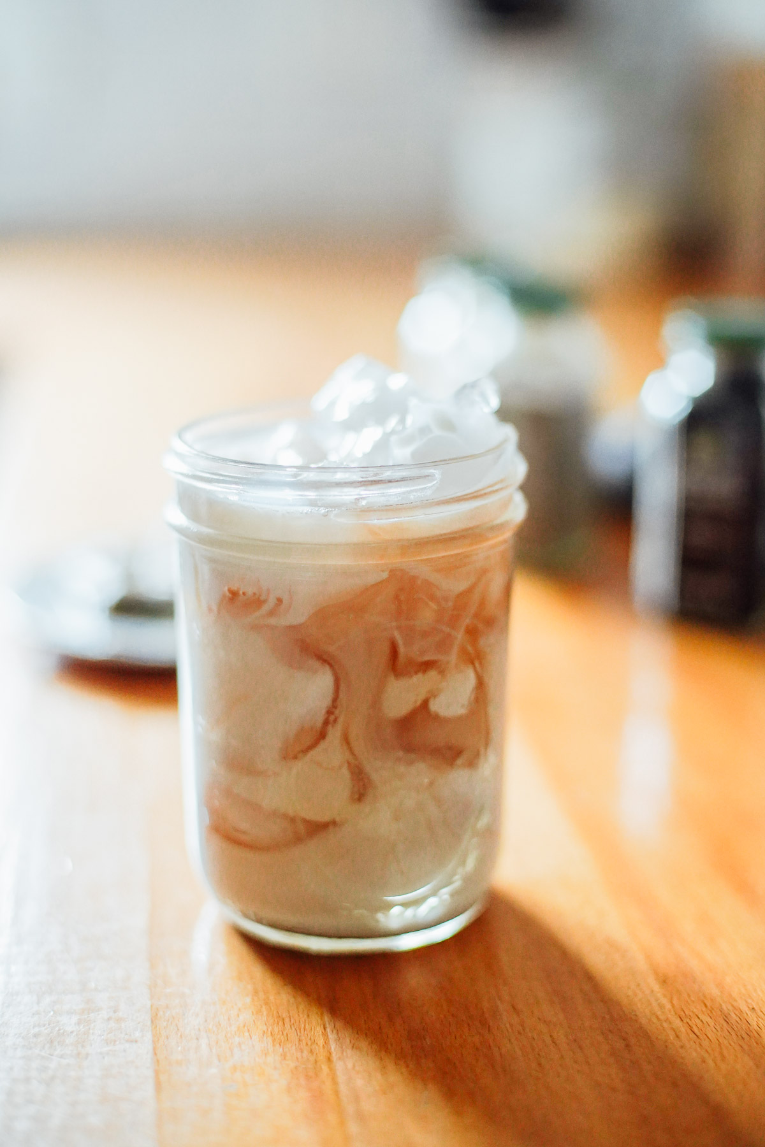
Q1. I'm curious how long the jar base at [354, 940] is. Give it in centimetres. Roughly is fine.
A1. Approximately 5 centimetres.

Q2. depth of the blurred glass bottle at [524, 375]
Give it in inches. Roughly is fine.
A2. The camera is 24 inches from the blurred glass bottle at [524, 375].

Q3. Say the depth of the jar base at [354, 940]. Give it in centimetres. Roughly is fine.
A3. The camera is 37 centimetres from the jar base at [354, 940].

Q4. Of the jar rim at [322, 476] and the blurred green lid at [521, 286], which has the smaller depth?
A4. I'd say the jar rim.

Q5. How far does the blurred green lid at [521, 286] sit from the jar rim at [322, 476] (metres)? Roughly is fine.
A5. Somewhere around 0.29 metres.

